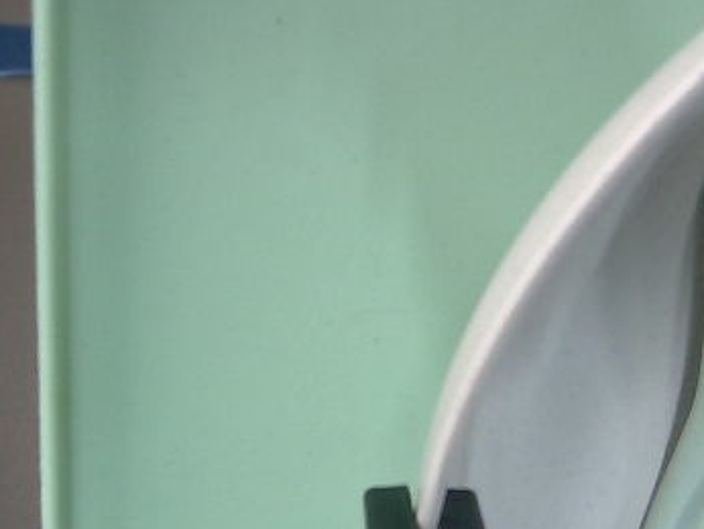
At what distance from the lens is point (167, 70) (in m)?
0.169

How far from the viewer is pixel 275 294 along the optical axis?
18.8cm

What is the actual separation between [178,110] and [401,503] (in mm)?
79

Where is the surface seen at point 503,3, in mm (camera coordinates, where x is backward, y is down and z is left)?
(-184, -50, -29)

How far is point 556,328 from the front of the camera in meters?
0.184

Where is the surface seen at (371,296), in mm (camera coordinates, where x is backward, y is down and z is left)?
(-195, 7, -4)

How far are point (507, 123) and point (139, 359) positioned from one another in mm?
87

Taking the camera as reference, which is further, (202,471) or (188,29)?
(202,471)

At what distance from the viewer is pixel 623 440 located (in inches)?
8.00

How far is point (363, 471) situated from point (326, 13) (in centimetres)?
9.7

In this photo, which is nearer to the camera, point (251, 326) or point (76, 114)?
point (76, 114)

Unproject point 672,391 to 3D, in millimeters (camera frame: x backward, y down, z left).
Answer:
(-203, 27, -69)

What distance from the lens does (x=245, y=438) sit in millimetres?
197

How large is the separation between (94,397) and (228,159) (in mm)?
54

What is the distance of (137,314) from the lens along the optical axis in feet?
0.595

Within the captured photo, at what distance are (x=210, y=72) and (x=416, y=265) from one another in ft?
0.187

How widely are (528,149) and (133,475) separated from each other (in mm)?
104

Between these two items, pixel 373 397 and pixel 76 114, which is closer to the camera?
pixel 76 114

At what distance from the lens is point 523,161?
0.643 feet

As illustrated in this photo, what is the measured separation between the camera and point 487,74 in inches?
7.39

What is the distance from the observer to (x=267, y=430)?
197 millimetres
